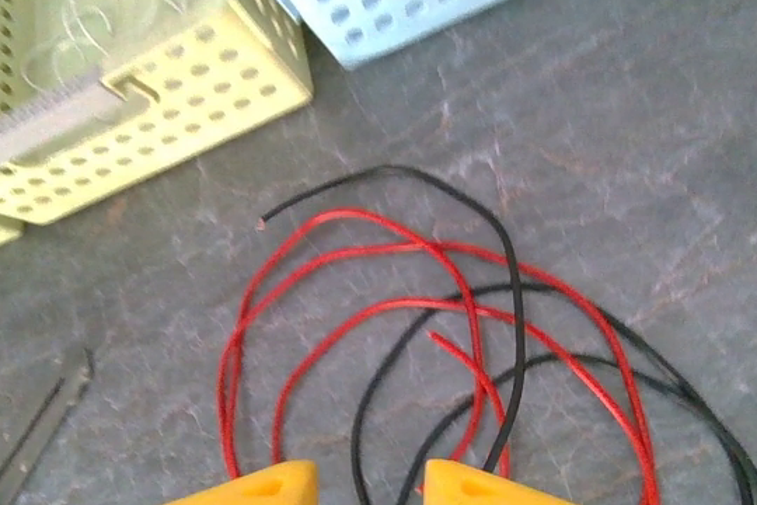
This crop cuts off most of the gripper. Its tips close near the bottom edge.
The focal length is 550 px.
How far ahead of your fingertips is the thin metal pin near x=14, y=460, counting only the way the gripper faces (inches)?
6.2 inches in the pointing direction.
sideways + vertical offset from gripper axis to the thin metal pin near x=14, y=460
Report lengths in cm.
Go 19.6 centimetres left and 14.8 centimetres down.
